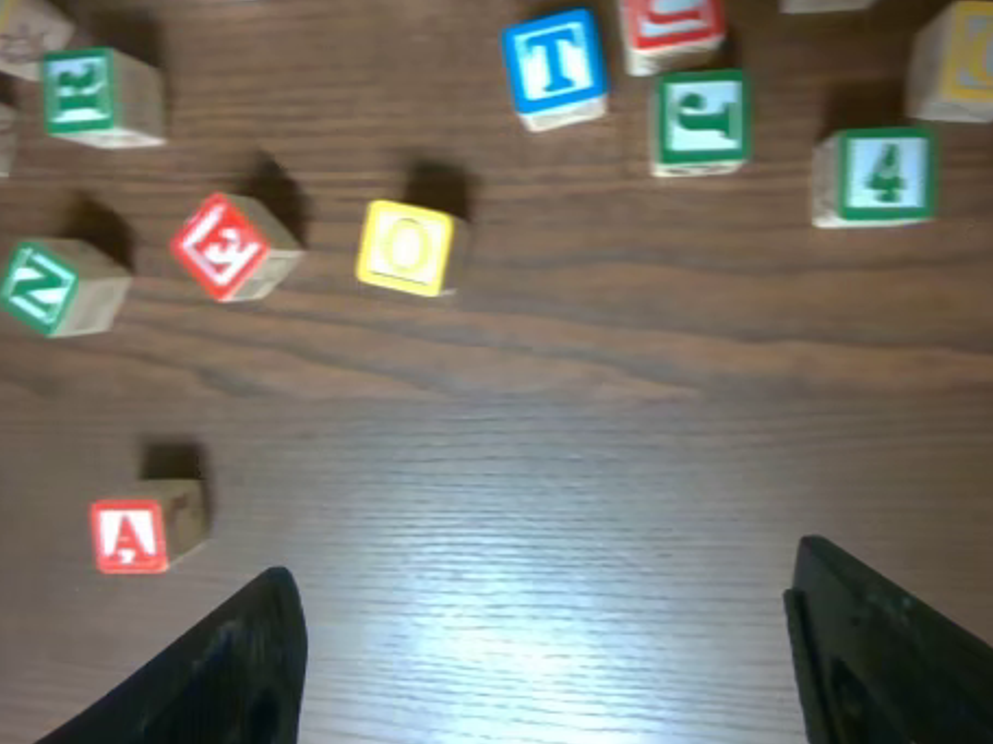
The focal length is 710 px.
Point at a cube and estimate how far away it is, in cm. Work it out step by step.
Position in the image: (555, 60)
Edges: (545, 18), (568, 123)
Apparent size = sqrt((568 - 545)**2 + (123 - 18)**2) = 107 px
Real size ~ 3.5 cm
Distance from the camera = focal length * real size / apparent size = 710 * 3.5 / 107 = 23.2 cm
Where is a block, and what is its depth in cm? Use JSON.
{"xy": [980, 57], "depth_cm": 22.3}
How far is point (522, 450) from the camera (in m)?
0.29
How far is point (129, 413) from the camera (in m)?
0.31
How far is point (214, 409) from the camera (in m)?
0.30
